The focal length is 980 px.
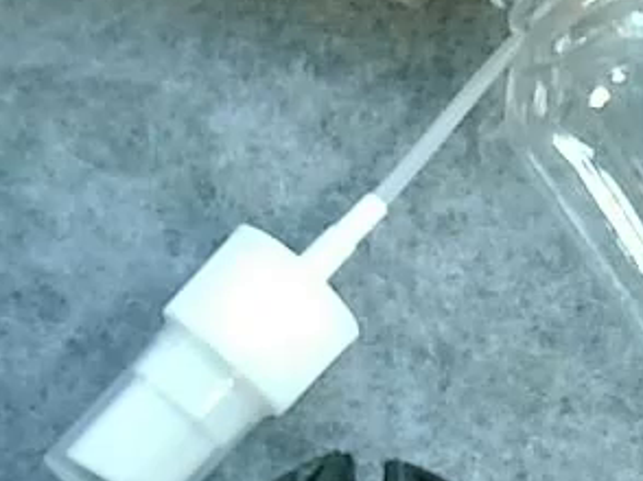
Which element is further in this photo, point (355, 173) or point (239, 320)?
point (355, 173)

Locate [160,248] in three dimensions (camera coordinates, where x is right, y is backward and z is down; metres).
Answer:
(-0.023, -0.146, 0.001)

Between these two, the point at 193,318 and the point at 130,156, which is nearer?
the point at 193,318

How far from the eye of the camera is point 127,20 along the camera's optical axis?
15.6cm

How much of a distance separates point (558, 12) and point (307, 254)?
5.4cm

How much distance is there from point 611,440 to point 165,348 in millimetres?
69

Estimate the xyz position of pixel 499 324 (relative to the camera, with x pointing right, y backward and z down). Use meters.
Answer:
(0.027, -0.150, 0.013)

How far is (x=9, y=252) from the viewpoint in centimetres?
14.3

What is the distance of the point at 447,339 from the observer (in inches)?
5.82

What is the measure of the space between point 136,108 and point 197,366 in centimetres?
4.5

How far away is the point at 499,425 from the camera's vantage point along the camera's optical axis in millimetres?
145

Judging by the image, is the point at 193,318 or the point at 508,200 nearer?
the point at 193,318

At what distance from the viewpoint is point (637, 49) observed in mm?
167

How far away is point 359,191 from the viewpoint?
0.500 feet

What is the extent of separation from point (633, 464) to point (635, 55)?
6.9 centimetres

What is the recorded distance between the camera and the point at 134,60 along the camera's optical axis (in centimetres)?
15.4

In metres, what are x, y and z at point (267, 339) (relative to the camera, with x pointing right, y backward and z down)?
(-0.007, -0.127, 0.013)

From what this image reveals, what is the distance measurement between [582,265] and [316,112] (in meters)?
0.049

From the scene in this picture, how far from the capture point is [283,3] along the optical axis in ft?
0.525

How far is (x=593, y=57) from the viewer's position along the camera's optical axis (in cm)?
16.5
